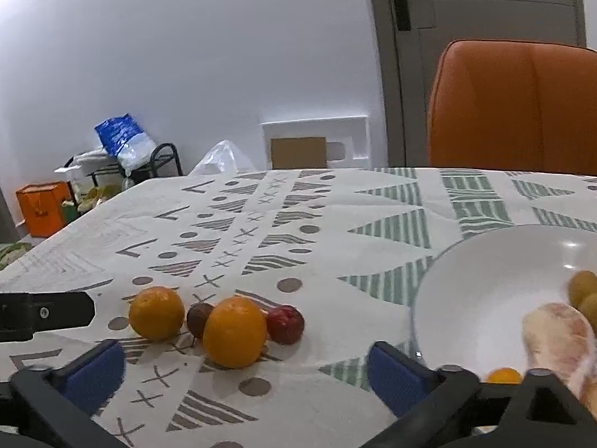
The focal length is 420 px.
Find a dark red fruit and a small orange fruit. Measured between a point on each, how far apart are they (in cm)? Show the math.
Dark red fruit: at (283, 320), depth ≈ 25.4 cm
Small orange fruit: at (234, 335), depth ≈ 23.7 cm
Offset in the image plane ≈ 3.1 cm
Depth offset = 25.4 − 23.7 = 1.7 cm
Distance = √(offset in the image plane² + depth offset²) = √(3.1² + 1.7²) = 3.5 cm
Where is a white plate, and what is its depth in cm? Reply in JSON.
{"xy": [475, 298], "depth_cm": 23.3}
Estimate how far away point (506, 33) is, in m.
1.214
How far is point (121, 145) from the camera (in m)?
1.914
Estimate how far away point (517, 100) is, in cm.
59.5
